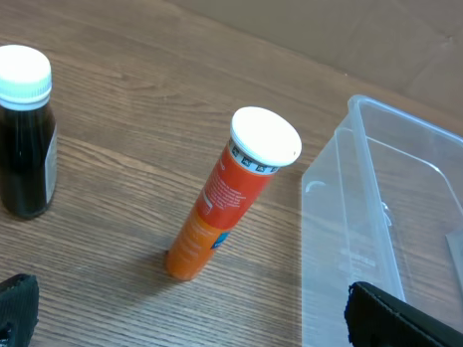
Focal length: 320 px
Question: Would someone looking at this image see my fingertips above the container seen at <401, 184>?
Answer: no

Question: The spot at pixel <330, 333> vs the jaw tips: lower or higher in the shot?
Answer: lower

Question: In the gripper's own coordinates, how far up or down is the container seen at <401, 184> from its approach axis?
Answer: down: 0.085 m

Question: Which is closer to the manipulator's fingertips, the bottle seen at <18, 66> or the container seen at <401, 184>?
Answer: the bottle

